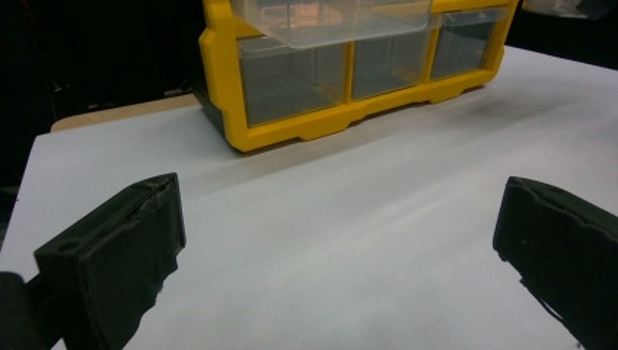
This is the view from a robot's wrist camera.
Depth reading at the point at (607, 172)? Answer: 0.285 meters, roughly.
what is distance of the point at (486, 231) to the camera Answer: It's roughly 0.227 meters from the lens.
How far from the camera would you say the point at (366, 164) is? Answer: Its depth is about 0.299 meters.
